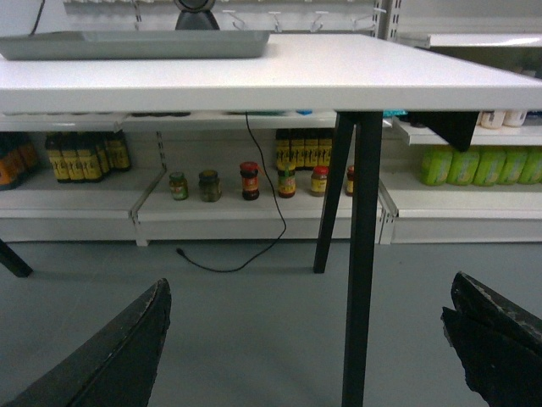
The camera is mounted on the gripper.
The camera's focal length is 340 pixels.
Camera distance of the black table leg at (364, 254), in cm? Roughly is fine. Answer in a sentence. From where the picture was taken, the black table leg at (364, 254) is about 60 cm away.
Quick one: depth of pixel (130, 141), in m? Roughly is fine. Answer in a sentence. Pixel (130, 141) is at a depth of 1.53 m.
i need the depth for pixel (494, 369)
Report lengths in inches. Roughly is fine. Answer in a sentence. The camera sees pixel (494, 369) at a depth of 3 in.
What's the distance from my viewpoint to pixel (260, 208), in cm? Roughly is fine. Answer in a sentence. The distance from the camera to pixel (260, 208) is 126 cm.
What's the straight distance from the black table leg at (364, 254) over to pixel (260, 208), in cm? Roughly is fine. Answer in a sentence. The black table leg at (364, 254) and pixel (260, 208) sit about 69 cm from each other.
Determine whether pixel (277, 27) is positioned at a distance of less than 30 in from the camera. No.
